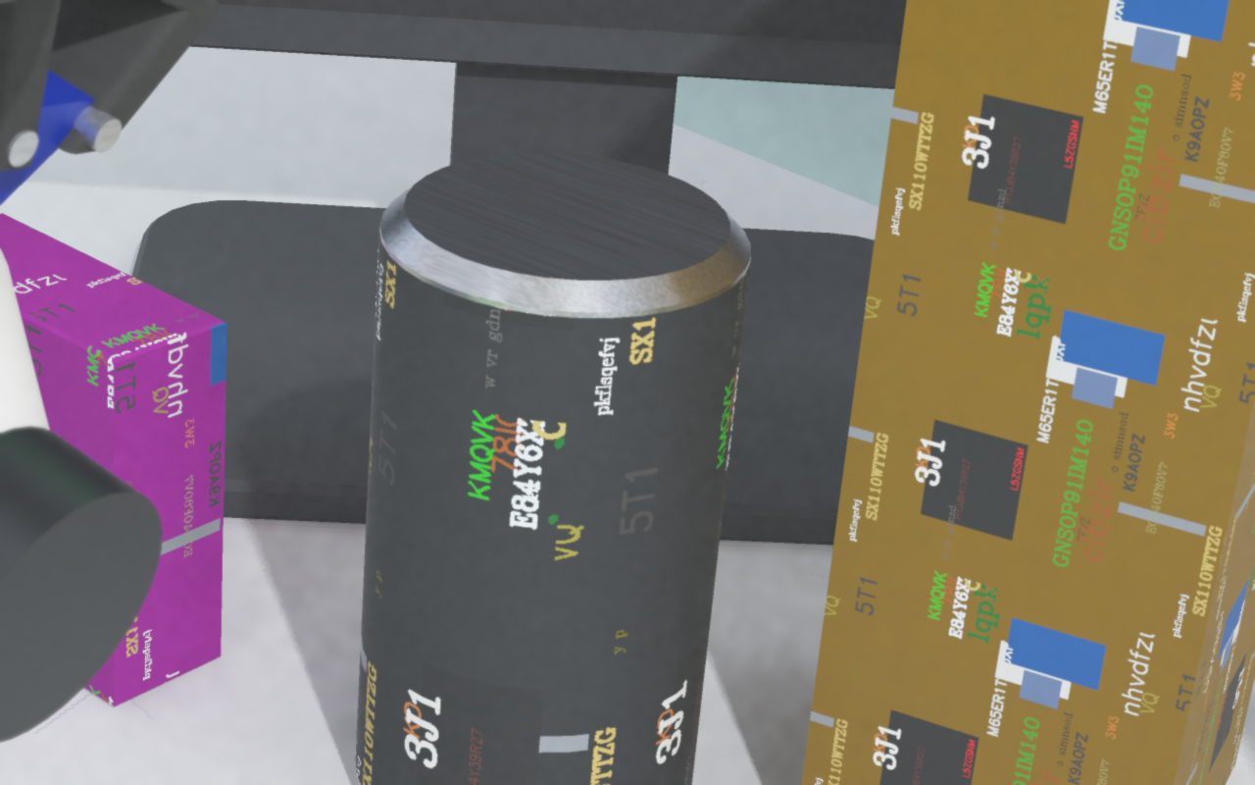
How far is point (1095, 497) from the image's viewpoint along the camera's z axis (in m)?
0.451

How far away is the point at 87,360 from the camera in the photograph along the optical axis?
50.4 centimetres

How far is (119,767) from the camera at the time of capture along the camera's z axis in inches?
20.29

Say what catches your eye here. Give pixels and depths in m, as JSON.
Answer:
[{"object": "can", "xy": [545, 473], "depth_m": 0.453}]

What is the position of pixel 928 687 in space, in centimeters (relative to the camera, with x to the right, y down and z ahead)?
(5.5, 5.3, 47.9)

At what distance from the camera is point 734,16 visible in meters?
0.642

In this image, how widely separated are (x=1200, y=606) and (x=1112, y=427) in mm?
35

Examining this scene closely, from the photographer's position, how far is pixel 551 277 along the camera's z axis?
44.2cm

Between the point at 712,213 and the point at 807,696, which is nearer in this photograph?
the point at 712,213

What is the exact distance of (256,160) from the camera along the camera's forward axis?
80.5cm

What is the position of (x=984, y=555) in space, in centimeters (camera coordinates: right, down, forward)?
(6.3, 2.9, 46.4)

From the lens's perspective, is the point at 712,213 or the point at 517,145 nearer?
the point at 712,213

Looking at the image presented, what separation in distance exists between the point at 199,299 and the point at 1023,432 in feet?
0.977

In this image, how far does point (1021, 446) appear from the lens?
453 mm

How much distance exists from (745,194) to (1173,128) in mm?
396

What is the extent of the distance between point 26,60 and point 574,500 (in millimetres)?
180

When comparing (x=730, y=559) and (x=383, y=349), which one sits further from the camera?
(x=730, y=559)

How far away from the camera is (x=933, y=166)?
44.1cm
